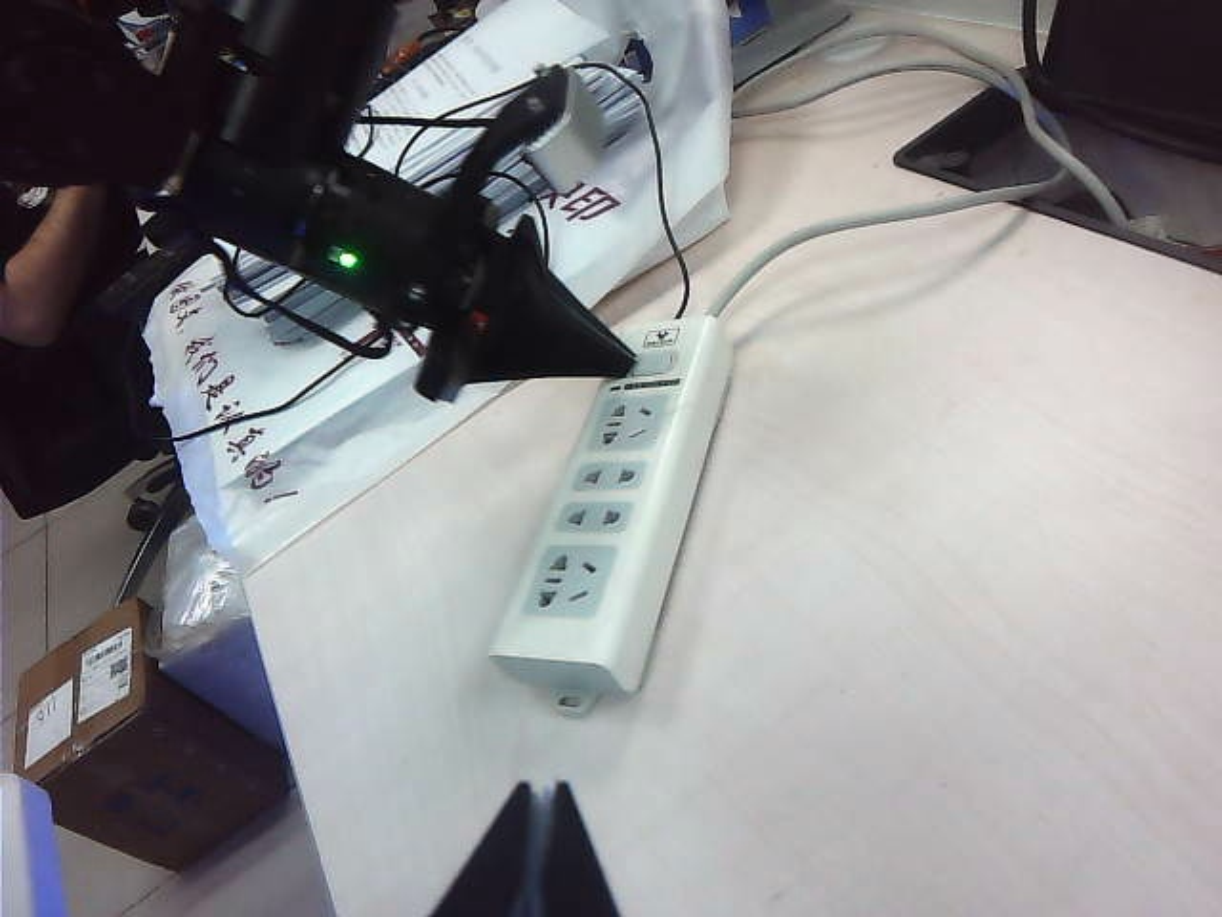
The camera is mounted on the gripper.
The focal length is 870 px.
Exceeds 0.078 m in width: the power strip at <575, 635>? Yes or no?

no

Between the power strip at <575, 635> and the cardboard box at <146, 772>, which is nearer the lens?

the power strip

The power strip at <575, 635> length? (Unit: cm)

19.6 cm

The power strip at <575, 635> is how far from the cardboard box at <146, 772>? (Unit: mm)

1100 mm

